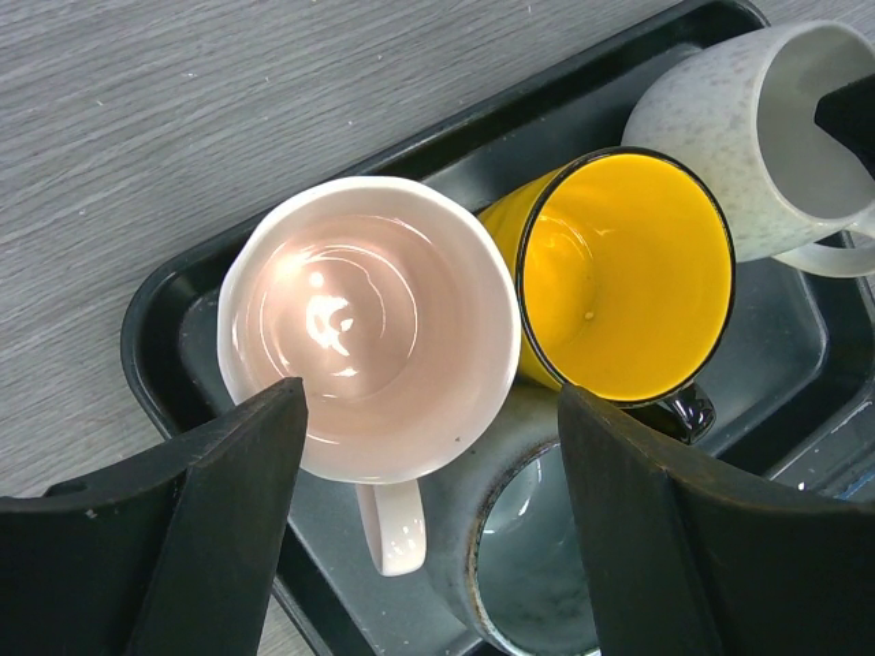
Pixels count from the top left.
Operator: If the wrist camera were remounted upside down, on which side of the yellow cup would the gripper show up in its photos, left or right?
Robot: Right
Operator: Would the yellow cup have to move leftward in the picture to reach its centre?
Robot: Yes
